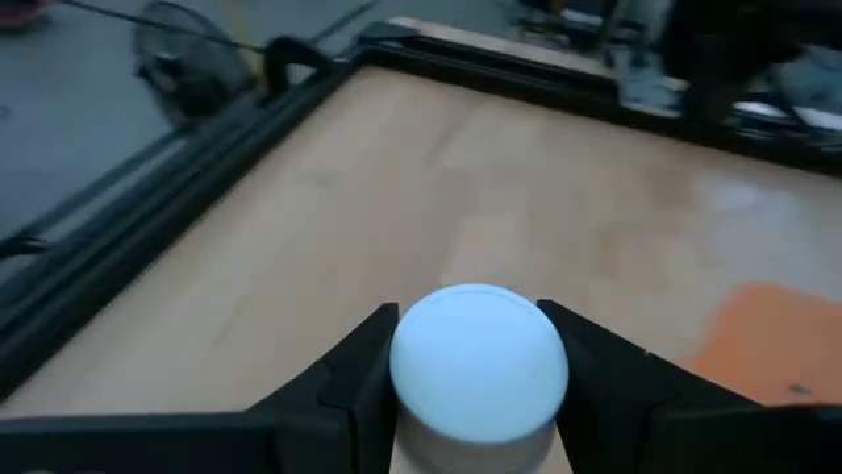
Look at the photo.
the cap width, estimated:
3.3 centimetres
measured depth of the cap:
7.8 centimetres
